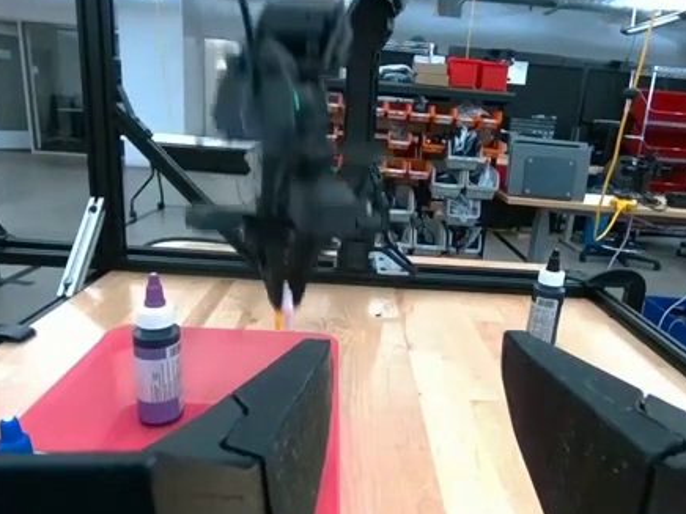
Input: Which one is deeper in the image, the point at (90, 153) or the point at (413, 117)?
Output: point at (413, 117)
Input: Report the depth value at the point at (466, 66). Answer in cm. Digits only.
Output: 215
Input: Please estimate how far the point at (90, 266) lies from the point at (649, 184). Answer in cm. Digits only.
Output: 261
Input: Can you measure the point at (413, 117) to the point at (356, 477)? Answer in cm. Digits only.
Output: 192
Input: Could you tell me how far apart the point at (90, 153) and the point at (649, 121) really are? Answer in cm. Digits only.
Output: 329
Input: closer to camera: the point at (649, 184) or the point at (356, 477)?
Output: point at (356, 477)
